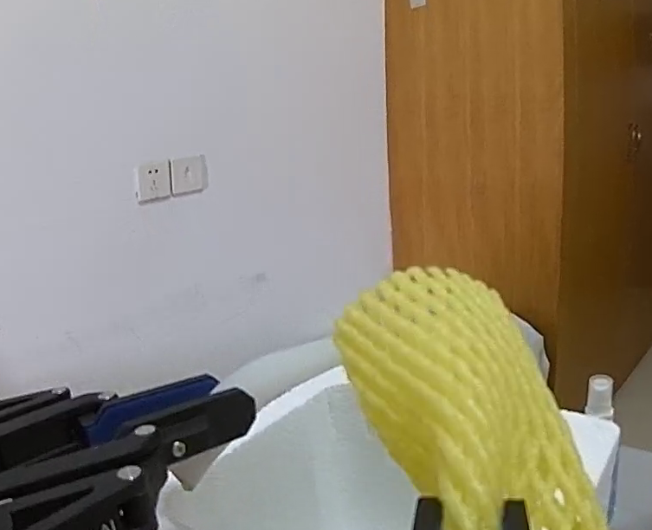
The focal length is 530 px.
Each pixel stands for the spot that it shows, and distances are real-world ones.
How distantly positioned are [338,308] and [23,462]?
143.7cm

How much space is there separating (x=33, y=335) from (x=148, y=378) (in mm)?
310

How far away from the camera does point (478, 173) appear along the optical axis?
4.764 ft

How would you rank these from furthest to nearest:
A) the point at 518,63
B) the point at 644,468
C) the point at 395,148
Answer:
the point at 395,148 > the point at 518,63 > the point at 644,468

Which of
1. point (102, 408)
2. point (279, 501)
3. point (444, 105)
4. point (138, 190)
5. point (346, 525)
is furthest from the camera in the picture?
point (444, 105)

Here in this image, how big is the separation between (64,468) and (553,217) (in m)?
1.367

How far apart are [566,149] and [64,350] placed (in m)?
1.286

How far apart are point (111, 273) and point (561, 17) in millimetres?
1224

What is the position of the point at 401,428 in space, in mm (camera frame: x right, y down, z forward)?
(19, 41, 130)

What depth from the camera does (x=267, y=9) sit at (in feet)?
4.221

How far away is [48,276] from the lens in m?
1.003

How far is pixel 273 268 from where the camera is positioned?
4.632 ft

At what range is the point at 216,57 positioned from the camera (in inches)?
47.97

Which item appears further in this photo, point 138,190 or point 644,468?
point 138,190

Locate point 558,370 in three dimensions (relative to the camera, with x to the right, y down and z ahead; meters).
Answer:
(0.672, 0.297, 1.411)

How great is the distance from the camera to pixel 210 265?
128.4 cm

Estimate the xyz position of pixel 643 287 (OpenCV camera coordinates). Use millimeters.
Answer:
(1378, 54, 2036)

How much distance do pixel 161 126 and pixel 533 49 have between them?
93.1cm

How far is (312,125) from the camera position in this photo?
1445 millimetres

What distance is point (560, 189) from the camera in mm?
1281

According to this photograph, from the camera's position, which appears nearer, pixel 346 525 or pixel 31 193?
pixel 346 525

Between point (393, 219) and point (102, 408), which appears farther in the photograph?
point (393, 219)

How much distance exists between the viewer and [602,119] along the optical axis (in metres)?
1.436
